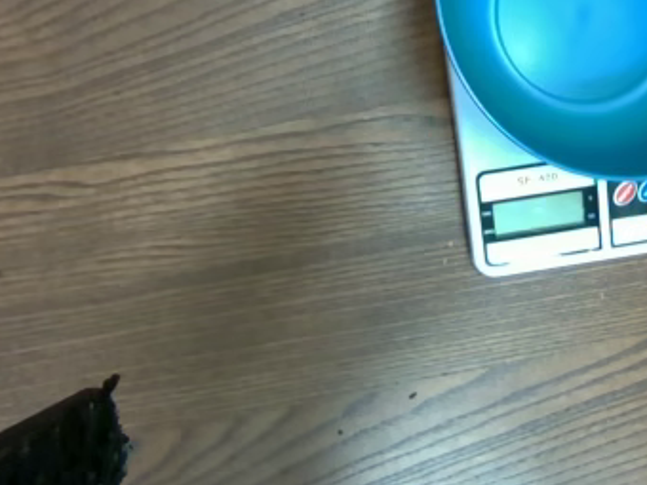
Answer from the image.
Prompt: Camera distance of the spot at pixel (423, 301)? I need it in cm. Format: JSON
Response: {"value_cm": 36.4}

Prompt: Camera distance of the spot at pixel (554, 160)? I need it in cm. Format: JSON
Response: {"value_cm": 24.9}

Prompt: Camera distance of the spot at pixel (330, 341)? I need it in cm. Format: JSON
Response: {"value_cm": 37.2}

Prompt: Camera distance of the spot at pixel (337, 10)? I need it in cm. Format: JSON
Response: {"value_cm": 34.3}

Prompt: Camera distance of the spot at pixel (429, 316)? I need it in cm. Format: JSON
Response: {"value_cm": 36.5}

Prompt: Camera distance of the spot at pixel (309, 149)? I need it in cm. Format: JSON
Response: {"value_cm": 35.6}

